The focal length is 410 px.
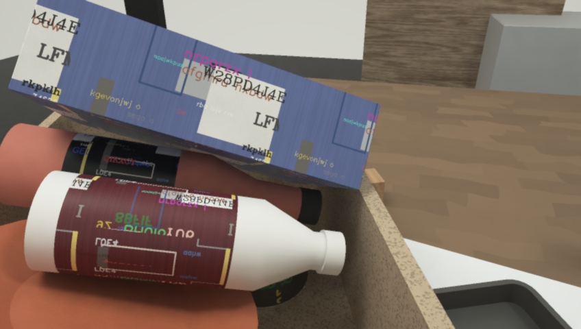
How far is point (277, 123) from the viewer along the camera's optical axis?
270mm

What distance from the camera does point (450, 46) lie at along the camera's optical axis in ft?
6.626

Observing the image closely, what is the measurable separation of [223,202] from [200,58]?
0.301 ft

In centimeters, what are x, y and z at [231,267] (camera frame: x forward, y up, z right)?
(24.5, -6.2, -3.6)

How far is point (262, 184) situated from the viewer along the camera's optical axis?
0.328 metres

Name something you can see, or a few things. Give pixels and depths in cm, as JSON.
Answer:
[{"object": "box", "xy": [191, 96], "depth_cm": 25.6}, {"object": "bottle", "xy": [170, 235], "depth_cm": 23.7}]

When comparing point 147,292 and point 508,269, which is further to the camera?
point 508,269

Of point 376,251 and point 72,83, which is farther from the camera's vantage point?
point 376,251

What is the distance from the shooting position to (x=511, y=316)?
0.342 meters

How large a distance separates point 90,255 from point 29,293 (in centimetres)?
4.3

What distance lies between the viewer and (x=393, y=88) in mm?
928

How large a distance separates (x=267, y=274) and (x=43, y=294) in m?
0.130

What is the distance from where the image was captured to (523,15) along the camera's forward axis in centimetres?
185.6

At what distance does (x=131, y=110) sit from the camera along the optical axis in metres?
0.246

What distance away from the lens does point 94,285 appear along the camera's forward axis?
25.8 centimetres

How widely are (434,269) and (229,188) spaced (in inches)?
8.75

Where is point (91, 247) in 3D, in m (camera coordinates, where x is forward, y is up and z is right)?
(0.229, -0.047, -0.111)
